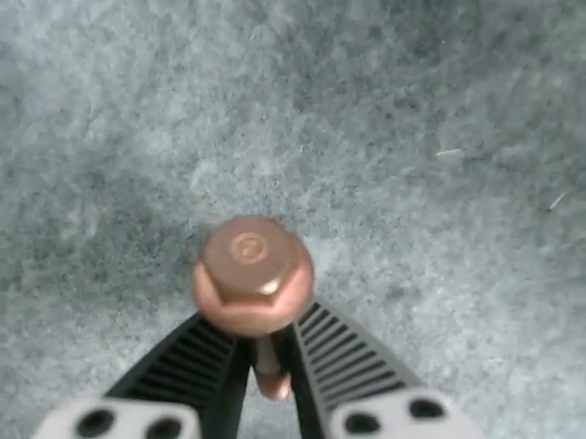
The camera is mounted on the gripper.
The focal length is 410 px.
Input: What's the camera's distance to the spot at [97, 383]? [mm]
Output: 174
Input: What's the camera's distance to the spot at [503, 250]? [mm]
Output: 145
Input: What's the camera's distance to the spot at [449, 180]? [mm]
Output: 139
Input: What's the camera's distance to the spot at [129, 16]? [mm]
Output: 131
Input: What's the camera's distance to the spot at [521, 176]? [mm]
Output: 137
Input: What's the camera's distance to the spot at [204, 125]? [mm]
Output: 139
